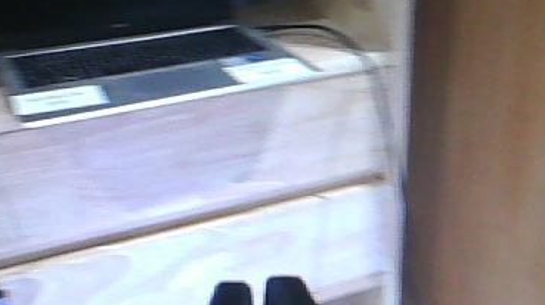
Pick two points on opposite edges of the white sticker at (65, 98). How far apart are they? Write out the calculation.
Actual span ≈ 8.7 cm
Opposite edges: (13, 106), (105, 93)
Span in the image = √((105 - 13)² + (106 - 93)²) = 93 px
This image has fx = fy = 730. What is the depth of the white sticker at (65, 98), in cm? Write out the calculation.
Depth = focal length × actual span / span in the image = 730 × 8.7 / 93 = 68.3 cm
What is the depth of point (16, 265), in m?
0.770
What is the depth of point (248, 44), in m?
0.855
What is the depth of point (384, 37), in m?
0.879
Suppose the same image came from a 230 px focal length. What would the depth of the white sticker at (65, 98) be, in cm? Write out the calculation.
Depth = focal length × actual span / span in the image = 230 × 8.7 / 93 = 21.5 cm
